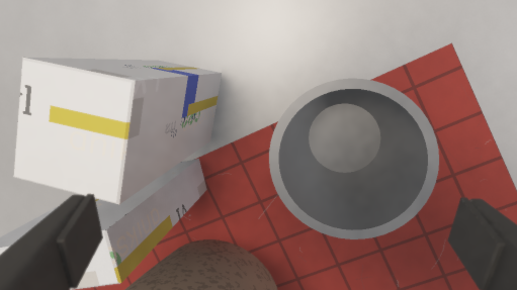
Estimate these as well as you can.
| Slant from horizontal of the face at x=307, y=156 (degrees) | 70 |
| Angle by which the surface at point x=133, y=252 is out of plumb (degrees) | 0 |
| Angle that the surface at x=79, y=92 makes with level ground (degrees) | 0 |
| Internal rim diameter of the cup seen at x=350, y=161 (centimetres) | 6.4 |
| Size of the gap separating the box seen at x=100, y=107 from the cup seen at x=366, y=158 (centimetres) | 4.2 |
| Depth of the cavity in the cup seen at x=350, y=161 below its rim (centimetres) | 5.0 |
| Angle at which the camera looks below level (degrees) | 74 |
